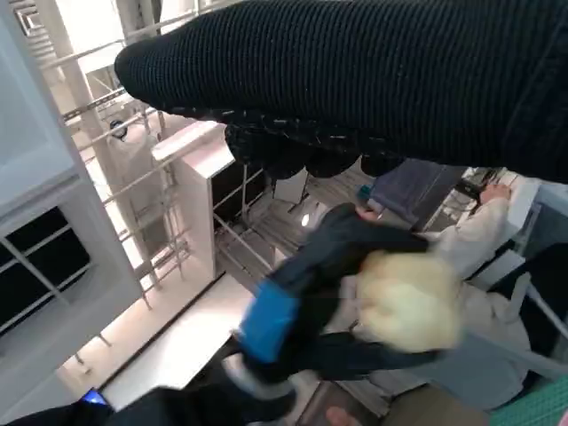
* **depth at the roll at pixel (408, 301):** 16.9 cm
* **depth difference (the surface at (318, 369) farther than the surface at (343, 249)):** 3.5 cm
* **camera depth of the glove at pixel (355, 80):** 7.2 cm
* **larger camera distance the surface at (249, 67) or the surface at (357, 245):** The surface at (357, 245)
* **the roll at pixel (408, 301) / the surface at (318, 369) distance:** 8.9 cm
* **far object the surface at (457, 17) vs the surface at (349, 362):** The surface at (349, 362)
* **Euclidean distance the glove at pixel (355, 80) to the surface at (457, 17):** 2.1 cm
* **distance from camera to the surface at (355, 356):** 21.3 cm
